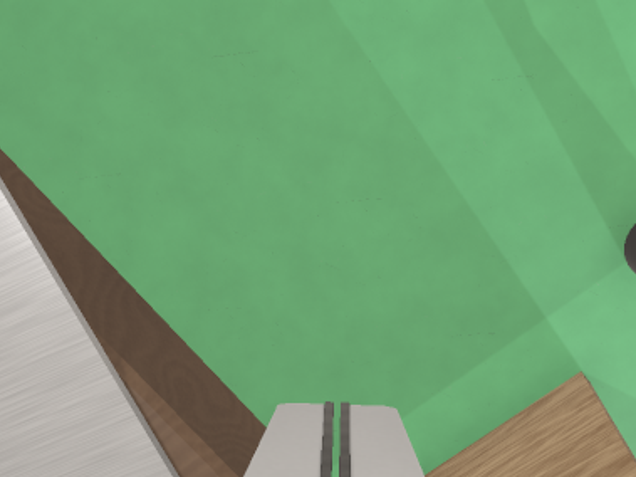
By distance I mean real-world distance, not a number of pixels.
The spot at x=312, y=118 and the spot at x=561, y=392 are 0.47 metres apart.
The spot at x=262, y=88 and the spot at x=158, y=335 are 0.69 metres apart.
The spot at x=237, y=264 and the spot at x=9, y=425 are 0.74 metres apart.
